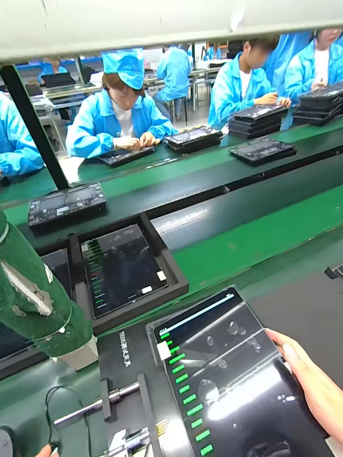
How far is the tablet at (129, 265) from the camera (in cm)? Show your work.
Edge pixels: (92, 307), (165, 275)
Actual size ~ 19.8 cm
Size in the image = sqrt((165 - 92)**2 + (307 - 275)**2) = 80 px
Focal length ~ 210 px
Distance = focal length * actual size / size in the image = 210 * 19.8 / 80 = 52.0 cm
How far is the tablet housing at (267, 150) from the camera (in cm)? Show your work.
Edge pixels: (229, 152), (296, 150)
Actual size ~ 31.1 cm
Size in the image = sqrt((296 - 229)**2 + (152 - 150)**2) = 67 px
Distance = focal length * actual size / size in the image = 210 * 31.1 / 67 = 97.5 cm
